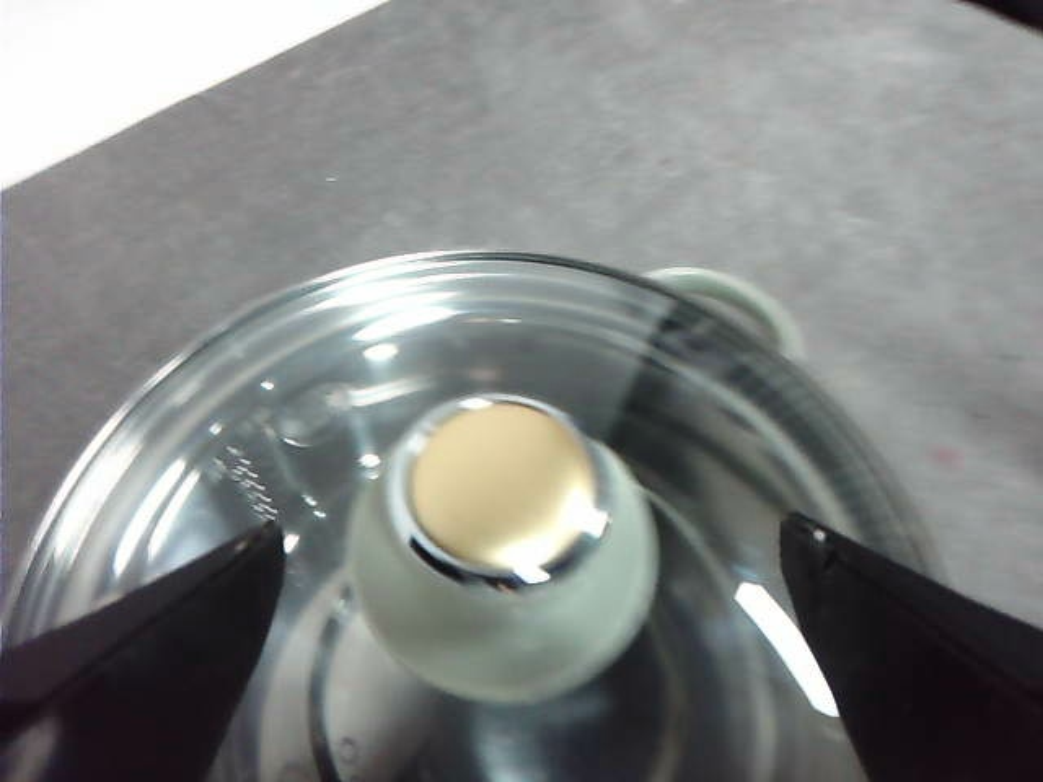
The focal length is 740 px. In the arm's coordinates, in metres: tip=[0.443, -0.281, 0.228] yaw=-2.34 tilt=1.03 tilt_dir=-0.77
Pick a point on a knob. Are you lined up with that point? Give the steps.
Knob: at (506, 546)
Where the gripper would land if it went straight down: (532, 598)
Gap right in the image ≈ -0.006 m
Gap up in the image ≈ 0.009 m
Image right, in the arm's axes = (cos(yaw), sin(yaw)) = (cos(-2.34), sin(-2.34)) = (-0.696, -0.718)
Image up, in the arm's axes = (-sin(yaw), cos(yaw)) = (0.718, -0.696)
Move = gap right * image right + gap up * image up = -0.006 * (-0.696, -0.718) + 0.009 * (0.718, -0.696) = (0.011, -0.002) m
Goal = tip + move = (0.443, -0.281) + (0.011, -0.002) = (0.454, -0.283) m
Distance to move = sqrt(0.011^2 + (-0.002)^2) = 0.011 m
Lined up (within 0.02 m)? 0.011 < 0.02, so yes
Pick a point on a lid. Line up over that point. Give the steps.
Lid: at (295, 408)
Where the gripper would land if it went straight down: (532, 598)
Gap right in the image ≈ -0.078 m
Gap up in the image ≈ 0.086 m
Image right, in the arm's axes = (cos(yaw), sin(yaw)) = (cos(-2.34), sin(-2.34)) = (-0.696, -0.718)
Image up, in the arm's axes = (-sin(yaw), cos(yaw)) = (0.718, -0.696)
Move = gap right * image right + gap up * image up = -0.078 * (-0.696, -0.718) + 0.086 * (0.718, -0.696) = (0.116, -0.004) m
Goal = tip + move = (0.443, -0.281) + (0.116, -0.004) = (0.559, -0.285) m
Distance to move = sqrt(0.116^2 + (-0.004)^2) = 0.116 m
Lined up already (within 0.02 m)? 0.116 >= 0.02, so no
